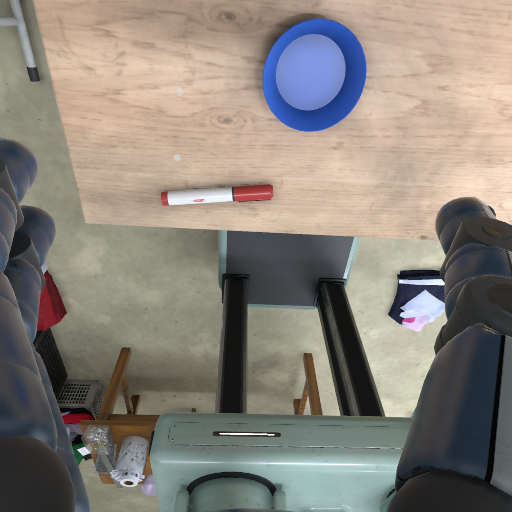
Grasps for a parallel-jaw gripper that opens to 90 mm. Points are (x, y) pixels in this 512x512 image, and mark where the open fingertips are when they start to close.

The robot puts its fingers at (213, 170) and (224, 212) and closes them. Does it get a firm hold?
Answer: Yes

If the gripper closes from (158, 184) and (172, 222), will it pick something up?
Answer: No

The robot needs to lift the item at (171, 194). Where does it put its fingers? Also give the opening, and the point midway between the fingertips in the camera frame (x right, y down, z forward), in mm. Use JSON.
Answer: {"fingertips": [[216, 178], [219, 206]], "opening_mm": 39, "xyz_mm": [-47, -78, 456]}

